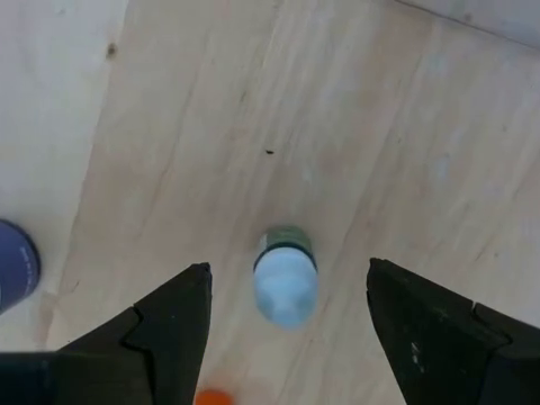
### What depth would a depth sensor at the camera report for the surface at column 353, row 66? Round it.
5 inches

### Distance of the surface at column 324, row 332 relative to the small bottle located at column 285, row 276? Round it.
2 inches

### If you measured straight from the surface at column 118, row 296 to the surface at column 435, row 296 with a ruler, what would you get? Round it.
4 inches

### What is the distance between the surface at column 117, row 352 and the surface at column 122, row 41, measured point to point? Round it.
4 inches

